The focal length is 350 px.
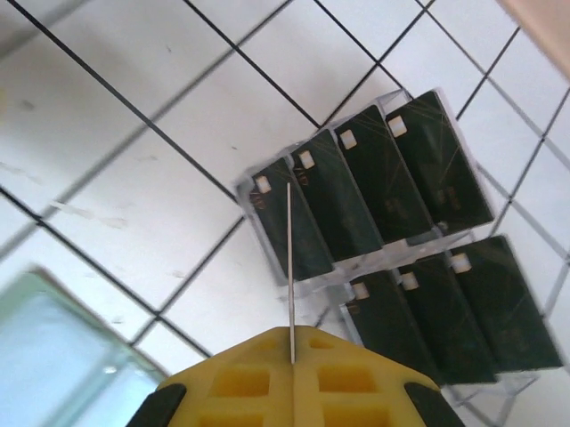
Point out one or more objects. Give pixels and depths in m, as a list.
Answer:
- rack (321, 283): 0.286 m
- credit card (311, 248): 0.241 m

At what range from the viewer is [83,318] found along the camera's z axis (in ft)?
0.75

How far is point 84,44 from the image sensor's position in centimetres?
25.8

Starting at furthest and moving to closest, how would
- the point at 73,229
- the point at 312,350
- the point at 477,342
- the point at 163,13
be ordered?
the point at 163,13 > the point at 73,229 > the point at 477,342 > the point at 312,350

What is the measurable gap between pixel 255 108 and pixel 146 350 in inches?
7.93

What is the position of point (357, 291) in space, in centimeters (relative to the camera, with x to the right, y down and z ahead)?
(5.1, 5.1, 24.4)

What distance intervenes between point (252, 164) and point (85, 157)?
120 millimetres

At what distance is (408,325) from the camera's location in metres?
0.23

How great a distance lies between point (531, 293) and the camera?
7.99 inches

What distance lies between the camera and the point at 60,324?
0.733 feet

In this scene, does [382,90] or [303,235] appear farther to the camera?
[382,90]

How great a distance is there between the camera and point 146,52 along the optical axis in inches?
10.71

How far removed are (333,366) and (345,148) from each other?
0.18 meters

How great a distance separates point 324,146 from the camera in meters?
0.22

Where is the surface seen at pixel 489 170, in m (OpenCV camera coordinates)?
(0.215, -0.049, 0.366)

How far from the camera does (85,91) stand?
253 millimetres

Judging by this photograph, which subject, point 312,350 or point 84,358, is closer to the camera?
point 312,350

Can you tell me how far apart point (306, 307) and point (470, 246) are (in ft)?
0.42
